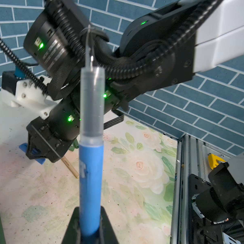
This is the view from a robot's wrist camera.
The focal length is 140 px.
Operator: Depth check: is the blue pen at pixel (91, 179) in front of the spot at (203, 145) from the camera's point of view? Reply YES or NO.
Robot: YES
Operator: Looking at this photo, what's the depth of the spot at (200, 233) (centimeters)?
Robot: It's roughly 34.9 centimeters from the lens.
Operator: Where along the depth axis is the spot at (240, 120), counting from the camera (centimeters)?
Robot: About 57.3 centimeters.
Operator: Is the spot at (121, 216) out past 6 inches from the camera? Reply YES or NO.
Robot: YES
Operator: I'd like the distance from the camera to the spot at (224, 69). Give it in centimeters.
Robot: 51.1 centimeters or so.
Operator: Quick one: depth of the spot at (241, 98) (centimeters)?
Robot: The depth is 53.8 centimeters.
